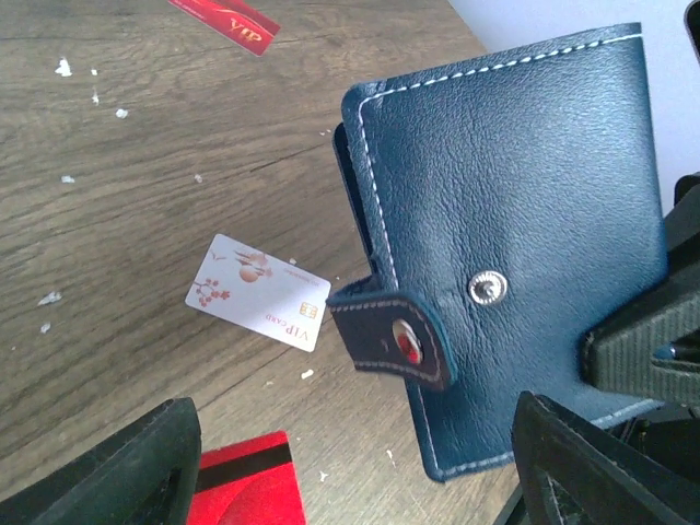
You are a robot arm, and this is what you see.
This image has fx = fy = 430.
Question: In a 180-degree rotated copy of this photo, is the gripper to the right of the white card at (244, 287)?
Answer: No.

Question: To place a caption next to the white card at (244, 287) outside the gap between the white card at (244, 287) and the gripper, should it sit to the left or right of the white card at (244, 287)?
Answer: Left.

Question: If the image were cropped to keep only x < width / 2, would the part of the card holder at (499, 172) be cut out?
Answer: Yes.

